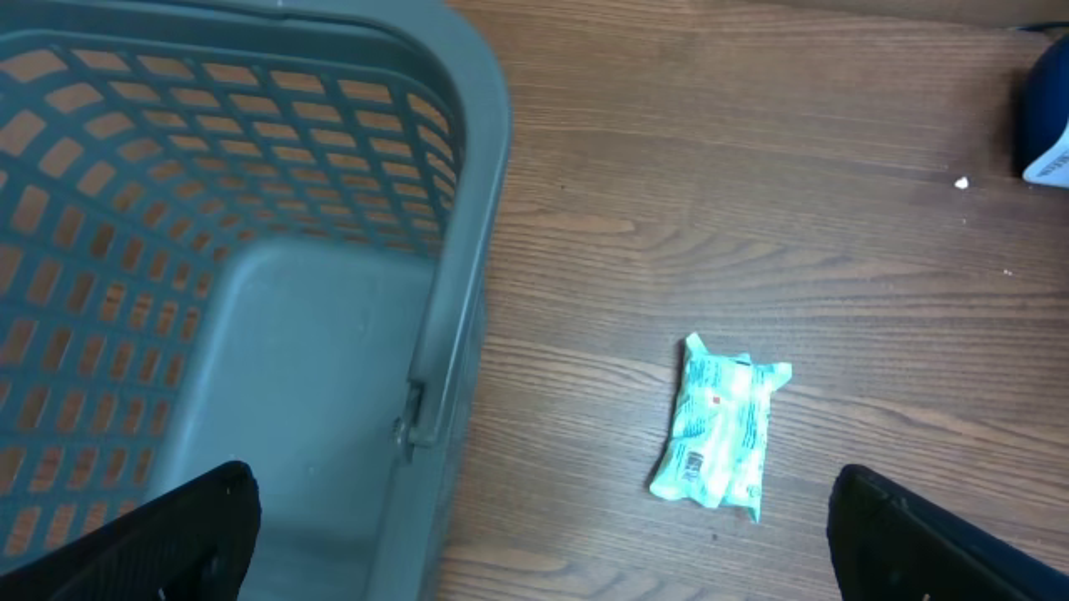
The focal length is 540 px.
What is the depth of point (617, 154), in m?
0.50
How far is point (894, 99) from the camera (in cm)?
49.9
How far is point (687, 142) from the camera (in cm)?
49.9
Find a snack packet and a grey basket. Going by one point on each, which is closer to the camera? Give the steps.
Snack packet: pixel (710, 469), depth ≈ 40.1 cm
Grey basket: pixel (254, 144), depth ≈ 31.6 cm
Compare the depths: 31.6 < 40.1
Closer: grey basket
